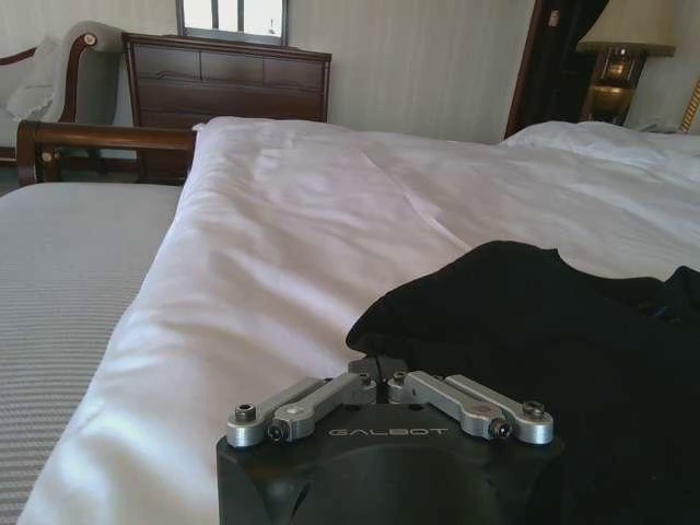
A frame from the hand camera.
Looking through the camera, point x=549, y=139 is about 1.459 meters away.
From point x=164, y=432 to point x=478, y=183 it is 0.682 meters.
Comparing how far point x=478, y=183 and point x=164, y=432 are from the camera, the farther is point x=478, y=183.
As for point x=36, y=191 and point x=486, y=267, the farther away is point x=36, y=191.
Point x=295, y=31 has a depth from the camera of 2.912 meters.
